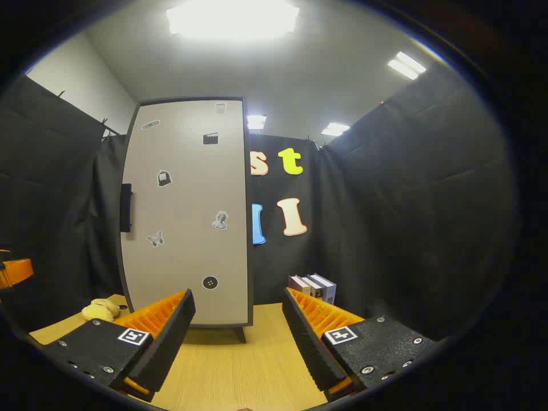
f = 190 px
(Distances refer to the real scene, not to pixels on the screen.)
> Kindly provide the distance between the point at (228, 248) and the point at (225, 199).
14.2 centimetres
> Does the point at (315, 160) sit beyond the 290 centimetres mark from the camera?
no
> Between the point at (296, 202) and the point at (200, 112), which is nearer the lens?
the point at (200, 112)
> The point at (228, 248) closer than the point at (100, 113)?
yes
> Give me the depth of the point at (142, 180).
40.4 centimetres
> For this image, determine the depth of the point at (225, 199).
45.5 centimetres
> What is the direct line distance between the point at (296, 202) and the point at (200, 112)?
90.7 centimetres
